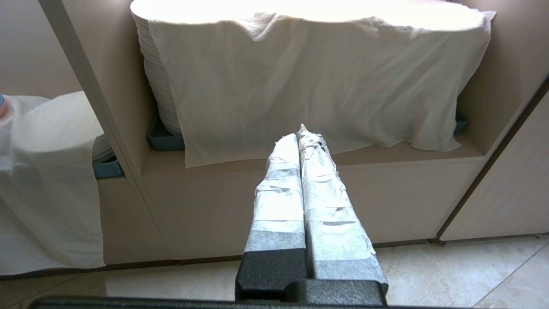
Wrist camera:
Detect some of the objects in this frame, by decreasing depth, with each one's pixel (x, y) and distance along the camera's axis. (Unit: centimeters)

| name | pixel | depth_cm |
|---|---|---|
| blue tray | [159, 138] | 64.8 |
| white cloth | [49, 213] | 61.8 |
| blue tray | [112, 168] | 59.2 |
| stack of white plates | [102, 151] | 59.1 |
| stack of white plates | [157, 76] | 58.2 |
| white cloth | [242, 75] | 57.2 |

